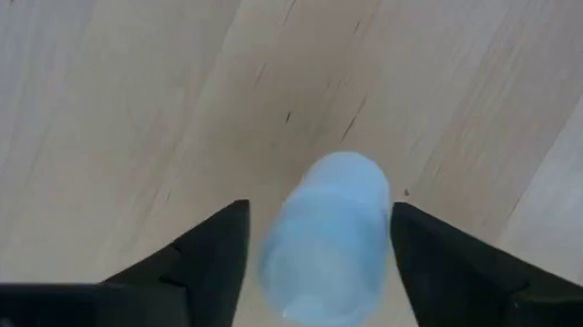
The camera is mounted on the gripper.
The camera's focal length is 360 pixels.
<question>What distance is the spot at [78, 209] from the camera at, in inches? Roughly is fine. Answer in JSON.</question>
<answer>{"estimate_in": 6}</answer>
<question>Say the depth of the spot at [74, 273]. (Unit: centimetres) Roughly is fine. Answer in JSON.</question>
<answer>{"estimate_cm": 15}</answer>
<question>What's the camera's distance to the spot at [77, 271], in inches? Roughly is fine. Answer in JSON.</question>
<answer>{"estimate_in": 6}</answer>
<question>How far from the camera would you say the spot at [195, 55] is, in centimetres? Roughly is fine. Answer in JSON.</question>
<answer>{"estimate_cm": 13}</answer>
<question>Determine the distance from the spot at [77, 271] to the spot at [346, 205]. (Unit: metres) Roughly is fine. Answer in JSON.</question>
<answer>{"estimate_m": 0.12}</answer>
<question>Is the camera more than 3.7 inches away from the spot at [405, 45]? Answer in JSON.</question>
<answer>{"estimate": true}</answer>
